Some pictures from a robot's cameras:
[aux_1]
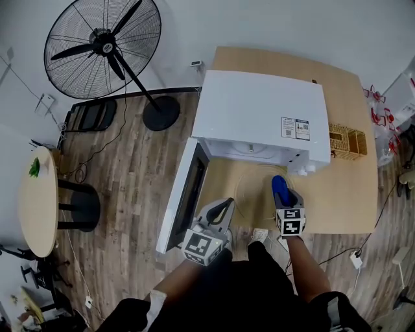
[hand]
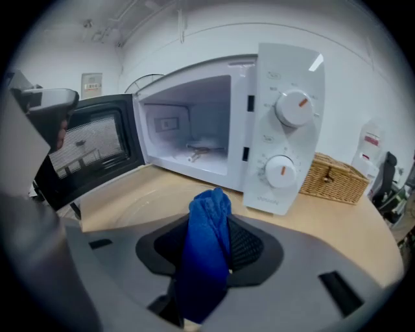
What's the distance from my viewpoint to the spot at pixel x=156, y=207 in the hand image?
About 17.3 centimeters
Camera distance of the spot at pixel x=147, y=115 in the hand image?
About 27.3 centimeters
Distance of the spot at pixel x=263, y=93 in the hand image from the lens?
About 8.7 centimeters
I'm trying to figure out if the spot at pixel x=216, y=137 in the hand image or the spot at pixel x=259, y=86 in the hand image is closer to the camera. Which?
The spot at pixel x=259, y=86 in the hand image
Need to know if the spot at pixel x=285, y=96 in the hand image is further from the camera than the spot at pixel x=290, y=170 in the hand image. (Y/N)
N
